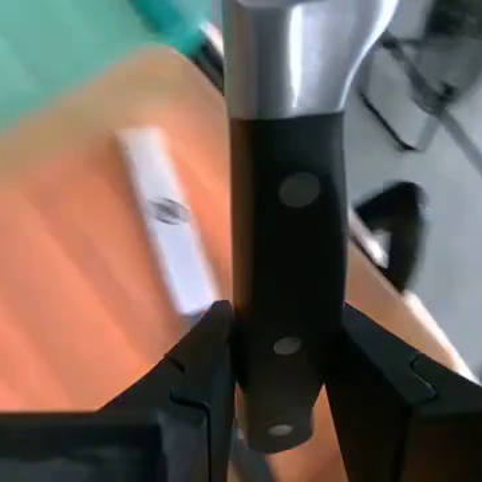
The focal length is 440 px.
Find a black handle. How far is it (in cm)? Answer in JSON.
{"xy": [288, 149], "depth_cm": 6.4}
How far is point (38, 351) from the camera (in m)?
0.236
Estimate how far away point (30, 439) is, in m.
0.035
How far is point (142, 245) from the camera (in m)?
0.268
